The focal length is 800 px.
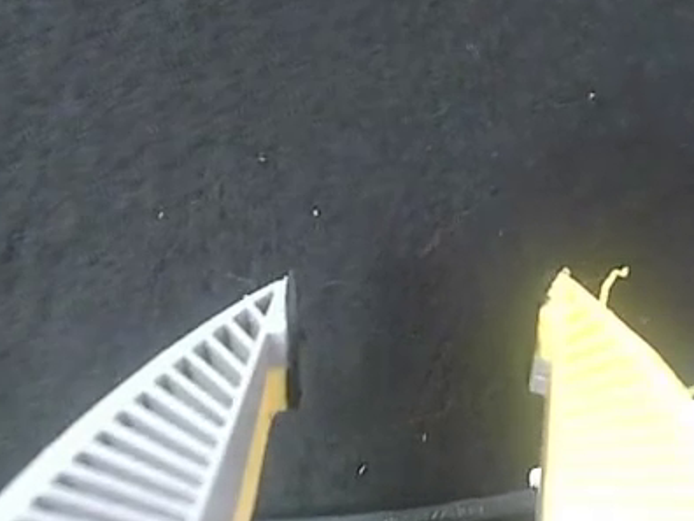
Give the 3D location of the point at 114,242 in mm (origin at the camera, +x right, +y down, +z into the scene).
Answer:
(-55, -4, 190)

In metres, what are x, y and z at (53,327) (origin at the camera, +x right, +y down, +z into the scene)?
(-0.065, 0.015, 0.183)

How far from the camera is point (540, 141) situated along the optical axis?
20.7 cm

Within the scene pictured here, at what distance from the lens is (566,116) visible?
210 millimetres

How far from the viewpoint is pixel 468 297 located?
0.631 ft

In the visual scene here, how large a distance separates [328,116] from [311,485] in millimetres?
90

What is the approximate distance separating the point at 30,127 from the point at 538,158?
12.8 centimetres

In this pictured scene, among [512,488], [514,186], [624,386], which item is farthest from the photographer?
[514,186]

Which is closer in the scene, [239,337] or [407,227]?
[239,337]

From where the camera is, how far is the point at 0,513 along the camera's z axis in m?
0.08

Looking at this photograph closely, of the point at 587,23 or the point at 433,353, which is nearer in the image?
the point at 433,353

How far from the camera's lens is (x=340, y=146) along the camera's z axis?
0.20 m

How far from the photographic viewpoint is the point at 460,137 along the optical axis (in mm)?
206

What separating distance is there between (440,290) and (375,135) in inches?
1.73

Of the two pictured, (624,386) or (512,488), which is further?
(512,488)

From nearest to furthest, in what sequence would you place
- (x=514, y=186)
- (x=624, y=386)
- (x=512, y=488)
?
1. (x=624, y=386)
2. (x=512, y=488)
3. (x=514, y=186)

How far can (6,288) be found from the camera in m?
0.18

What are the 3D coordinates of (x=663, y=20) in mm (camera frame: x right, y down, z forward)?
(91, -69, 223)

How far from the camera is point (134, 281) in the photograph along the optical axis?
18.8 cm

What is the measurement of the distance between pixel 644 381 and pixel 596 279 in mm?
97

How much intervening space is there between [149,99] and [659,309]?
138 mm

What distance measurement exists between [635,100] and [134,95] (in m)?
0.13

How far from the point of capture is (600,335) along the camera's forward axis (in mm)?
112
